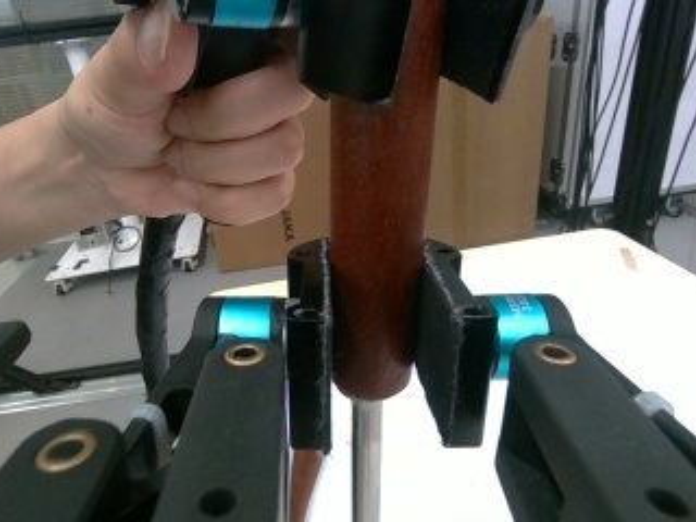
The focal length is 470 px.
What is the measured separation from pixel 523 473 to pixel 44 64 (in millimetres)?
2576

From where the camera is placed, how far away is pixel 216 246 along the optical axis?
1.974 meters

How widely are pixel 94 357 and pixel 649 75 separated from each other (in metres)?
1.873

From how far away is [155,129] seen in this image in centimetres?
17.0

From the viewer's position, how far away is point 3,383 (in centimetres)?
146.6

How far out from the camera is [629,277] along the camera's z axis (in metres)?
0.560

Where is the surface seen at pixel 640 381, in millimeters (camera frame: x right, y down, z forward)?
(245, 102, 410)

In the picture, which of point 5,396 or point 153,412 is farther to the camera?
point 5,396

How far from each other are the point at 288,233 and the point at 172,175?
1827 millimetres

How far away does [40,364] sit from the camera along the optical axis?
160.2 centimetres

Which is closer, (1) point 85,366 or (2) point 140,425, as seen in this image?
(2) point 140,425

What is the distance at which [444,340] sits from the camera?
8.3 centimetres

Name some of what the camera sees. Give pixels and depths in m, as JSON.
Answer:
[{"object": "thin metal shaft", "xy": [362, 462], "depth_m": 0.130}]

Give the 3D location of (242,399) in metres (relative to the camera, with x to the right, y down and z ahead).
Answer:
(-0.013, 0.017, 0.058)

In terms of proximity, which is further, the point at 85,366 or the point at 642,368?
the point at 85,366

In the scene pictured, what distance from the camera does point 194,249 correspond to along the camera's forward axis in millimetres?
2101

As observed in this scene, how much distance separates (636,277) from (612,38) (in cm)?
144.3

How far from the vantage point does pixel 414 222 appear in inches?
3.50
